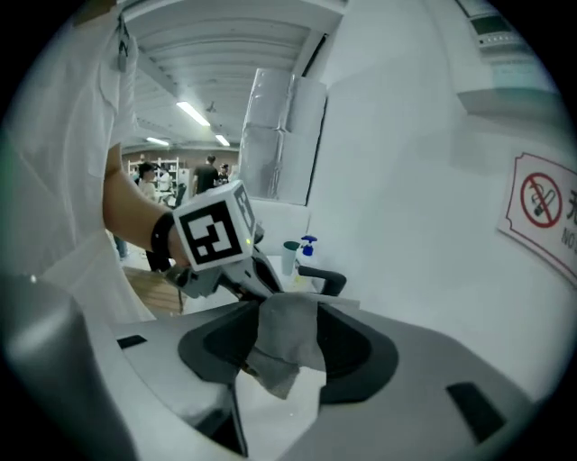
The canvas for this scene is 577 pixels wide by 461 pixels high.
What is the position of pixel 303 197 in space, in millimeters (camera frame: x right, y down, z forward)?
(75, -184, 710)

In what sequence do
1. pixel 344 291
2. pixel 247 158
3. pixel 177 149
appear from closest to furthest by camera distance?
1. pixel 344 291
2. pixel 247 158
3. pixel 177 149

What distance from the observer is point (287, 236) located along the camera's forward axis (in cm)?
67.2

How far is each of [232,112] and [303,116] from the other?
3.11 metres

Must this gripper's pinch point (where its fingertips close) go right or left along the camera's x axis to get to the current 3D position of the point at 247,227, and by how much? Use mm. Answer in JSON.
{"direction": "left", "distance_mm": 35}

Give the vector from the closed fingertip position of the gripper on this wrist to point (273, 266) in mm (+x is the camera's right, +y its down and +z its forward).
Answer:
(-61, 95, 468)

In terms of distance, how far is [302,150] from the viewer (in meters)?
0.62

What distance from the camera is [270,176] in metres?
0.64

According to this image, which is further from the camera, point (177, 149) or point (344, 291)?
point (177, 149)

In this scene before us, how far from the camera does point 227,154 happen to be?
10.558 ft

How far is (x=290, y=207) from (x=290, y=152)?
276mm

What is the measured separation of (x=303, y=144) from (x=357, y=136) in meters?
0.32

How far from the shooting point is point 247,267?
0.16m

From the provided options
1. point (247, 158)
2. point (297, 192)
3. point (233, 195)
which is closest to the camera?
point (233, 195)

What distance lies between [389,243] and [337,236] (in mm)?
195

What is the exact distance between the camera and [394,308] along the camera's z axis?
0.681 feet

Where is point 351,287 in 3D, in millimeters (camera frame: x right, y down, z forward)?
(170, 154, 340)

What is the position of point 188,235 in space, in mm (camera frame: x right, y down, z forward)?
(-93, 3, 109)

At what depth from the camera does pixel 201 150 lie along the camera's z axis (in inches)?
120.75

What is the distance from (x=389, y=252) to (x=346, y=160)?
13.22 inches

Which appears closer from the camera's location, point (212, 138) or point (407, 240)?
point (407, 240)

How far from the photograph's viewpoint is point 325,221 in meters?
0.52

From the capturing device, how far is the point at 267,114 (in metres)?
0.52

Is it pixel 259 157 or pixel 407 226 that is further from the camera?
pixel 259 157

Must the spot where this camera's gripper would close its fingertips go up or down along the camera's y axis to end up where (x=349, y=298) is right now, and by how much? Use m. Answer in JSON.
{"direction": "down", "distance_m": 0.131}

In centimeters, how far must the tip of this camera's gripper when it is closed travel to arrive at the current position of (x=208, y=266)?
7.4

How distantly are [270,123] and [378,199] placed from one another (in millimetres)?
589
